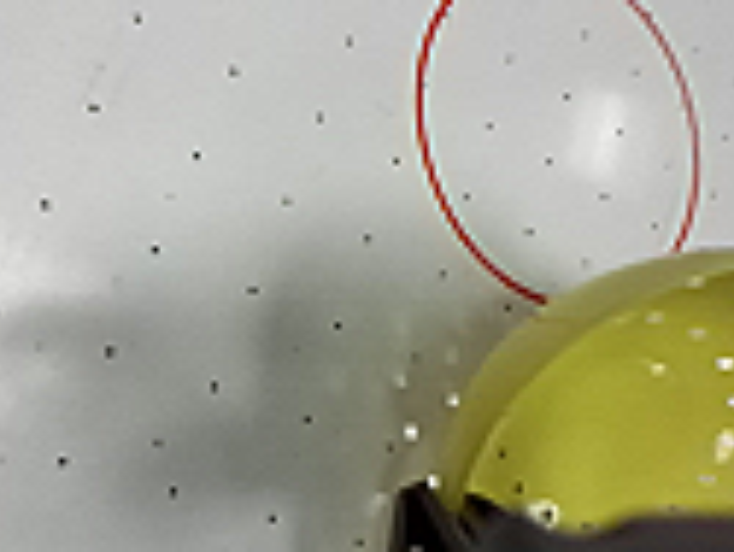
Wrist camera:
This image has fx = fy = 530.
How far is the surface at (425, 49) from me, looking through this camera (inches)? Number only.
6.6
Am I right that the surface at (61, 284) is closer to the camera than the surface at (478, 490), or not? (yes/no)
yes
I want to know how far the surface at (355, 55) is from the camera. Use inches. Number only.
6.2
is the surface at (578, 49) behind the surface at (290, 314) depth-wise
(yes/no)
yes
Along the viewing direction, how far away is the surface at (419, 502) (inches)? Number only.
5.0
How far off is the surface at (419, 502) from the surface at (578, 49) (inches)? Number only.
6.4
